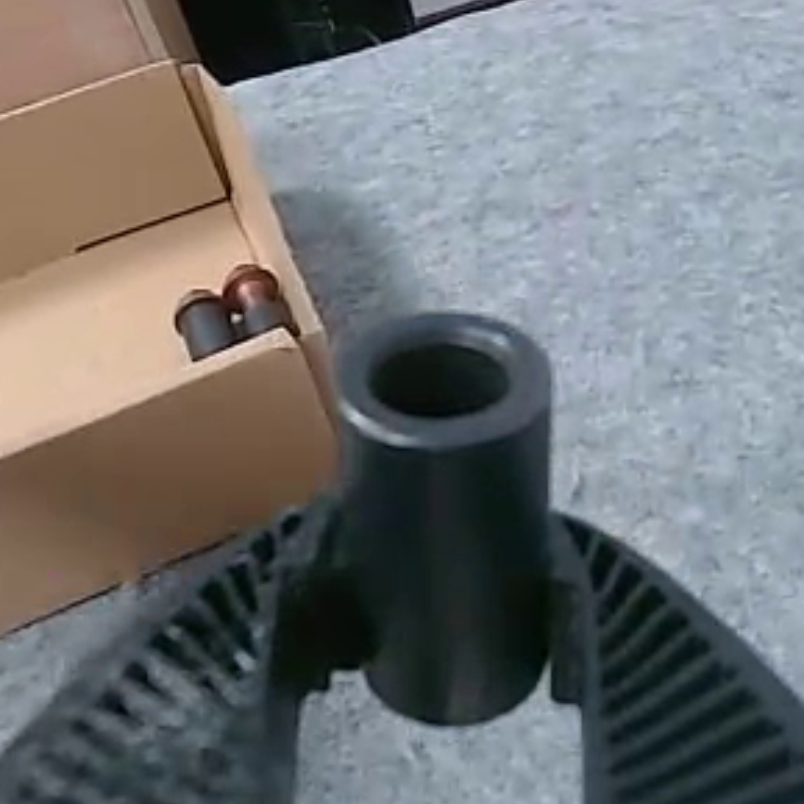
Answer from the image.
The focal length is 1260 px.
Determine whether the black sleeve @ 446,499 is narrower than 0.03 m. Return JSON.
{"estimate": true}
